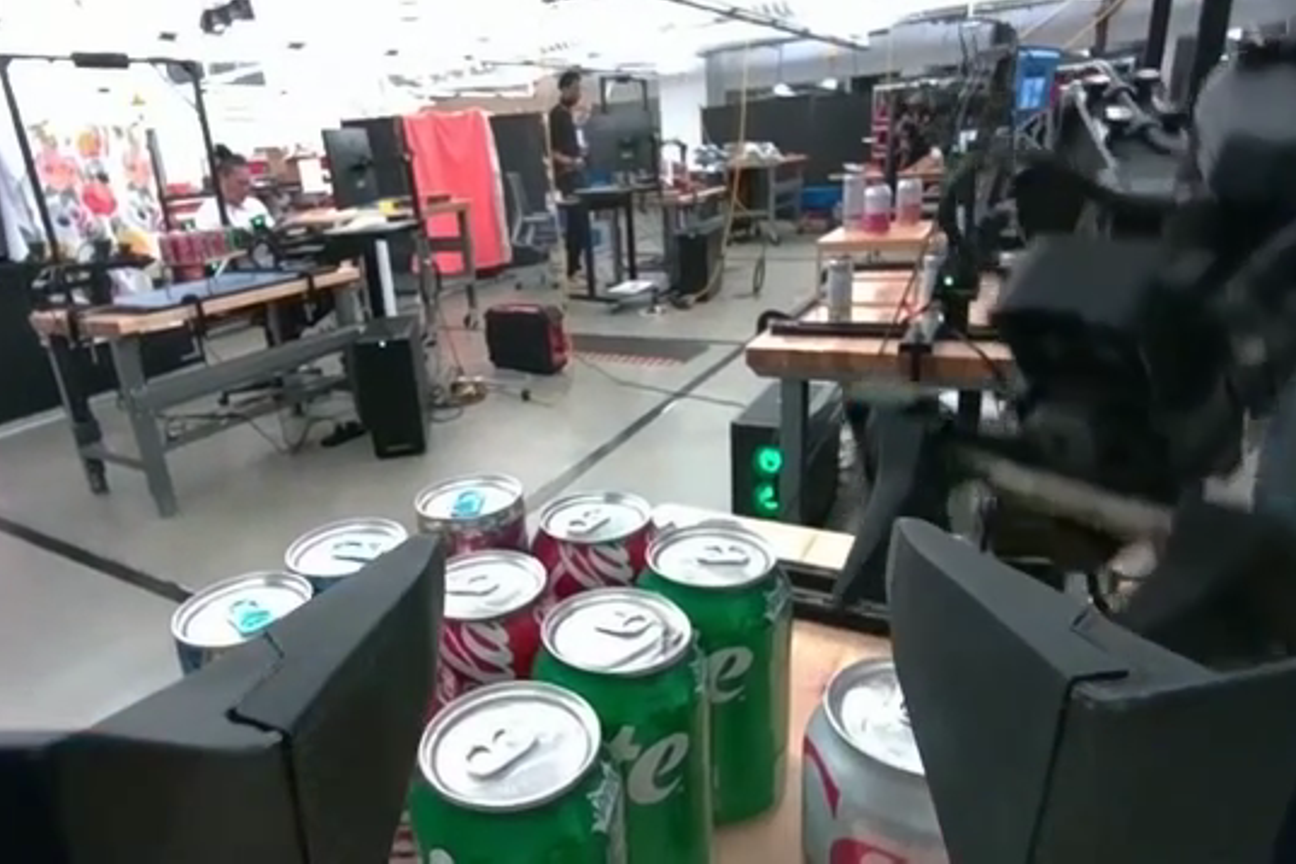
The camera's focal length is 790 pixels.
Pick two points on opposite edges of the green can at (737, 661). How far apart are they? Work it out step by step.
Actual size ≈ 12.7 cm
Endpoints: (694, 527), (781, 795)
Size in pixels = √((781 − 694)² + (795 − 527)²) = 282 px
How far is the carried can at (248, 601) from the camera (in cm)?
28.5
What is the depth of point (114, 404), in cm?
384.7
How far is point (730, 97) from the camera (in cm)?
545.6
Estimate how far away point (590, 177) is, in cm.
565.2
